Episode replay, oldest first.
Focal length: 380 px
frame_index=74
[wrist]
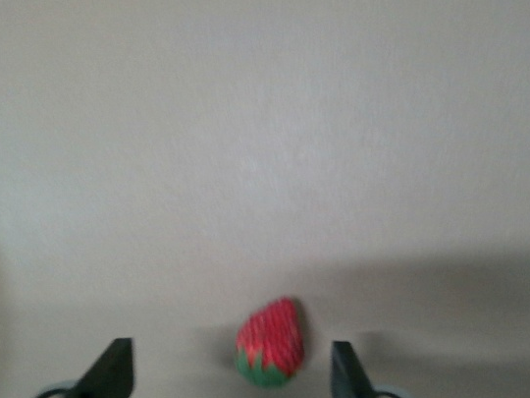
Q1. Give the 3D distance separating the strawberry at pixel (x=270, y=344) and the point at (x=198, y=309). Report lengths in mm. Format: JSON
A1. {"answer_mm": 50}

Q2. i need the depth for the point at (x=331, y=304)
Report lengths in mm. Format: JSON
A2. {"answer_mm": 182}

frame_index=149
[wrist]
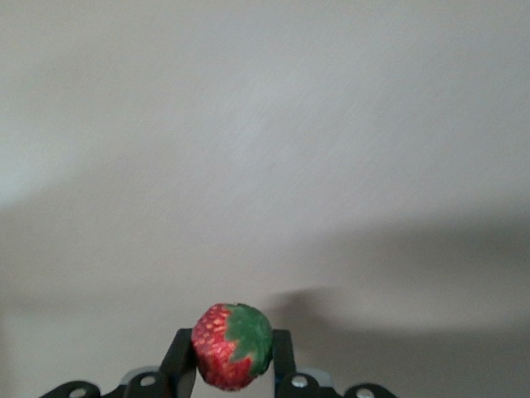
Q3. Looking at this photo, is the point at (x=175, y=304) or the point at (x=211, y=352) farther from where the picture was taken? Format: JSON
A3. {"answer": "point at (x=175, y=304)"}

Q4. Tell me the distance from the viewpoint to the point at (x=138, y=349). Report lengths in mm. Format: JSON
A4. {"answer_mm": 233}

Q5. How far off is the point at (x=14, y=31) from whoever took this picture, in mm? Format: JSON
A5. {"answer_mm": 246}

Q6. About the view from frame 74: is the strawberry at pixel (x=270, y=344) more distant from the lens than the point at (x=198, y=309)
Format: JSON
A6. {"answer": false}

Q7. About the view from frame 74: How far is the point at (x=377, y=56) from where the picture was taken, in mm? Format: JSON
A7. {"answer_mm": 177}

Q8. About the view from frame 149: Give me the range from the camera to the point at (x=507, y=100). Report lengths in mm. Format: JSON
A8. {"answer_mm": 168}

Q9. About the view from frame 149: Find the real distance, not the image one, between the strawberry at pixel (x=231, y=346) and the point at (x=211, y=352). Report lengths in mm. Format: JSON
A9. {"answer_mm": 8}

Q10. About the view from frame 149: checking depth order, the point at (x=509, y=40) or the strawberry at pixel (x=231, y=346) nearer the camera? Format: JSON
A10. {"answer": "strawberry at pixel (x=231, y=346)"}

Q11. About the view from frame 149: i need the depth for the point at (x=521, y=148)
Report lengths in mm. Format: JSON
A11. {"answer_mm": 166}

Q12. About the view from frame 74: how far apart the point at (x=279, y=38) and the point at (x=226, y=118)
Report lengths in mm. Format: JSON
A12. {"answer_mm": 47}

